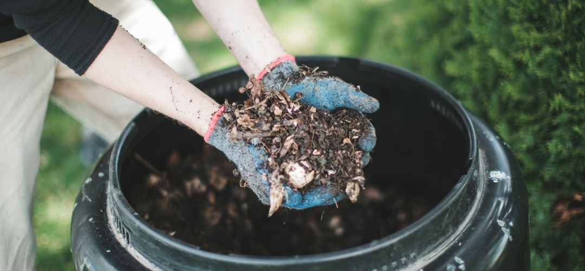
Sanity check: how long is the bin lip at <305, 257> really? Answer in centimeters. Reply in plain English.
At its longest, the bin lip at <305, 257> measures roughly 52.1 cm.
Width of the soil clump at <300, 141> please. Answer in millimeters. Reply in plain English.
Side to side, the width of the soil clump at <300, 141> is about 241 mm.
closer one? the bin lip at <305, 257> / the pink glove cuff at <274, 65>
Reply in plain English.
Between the bin lip at <305, 257> and the pink glove cuff at <274, 65>, the one more in the foreground is the bin lip.
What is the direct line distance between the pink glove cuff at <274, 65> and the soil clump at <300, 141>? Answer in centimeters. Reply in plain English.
Straight-line distance, the pink glove cuff at <274, 65> to the soil clump at <300, 141>: 19.3 cm.
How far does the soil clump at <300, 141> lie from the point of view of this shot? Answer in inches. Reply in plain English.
The soil clump at <300, 141> has a depth from the camera of 41.0 in.
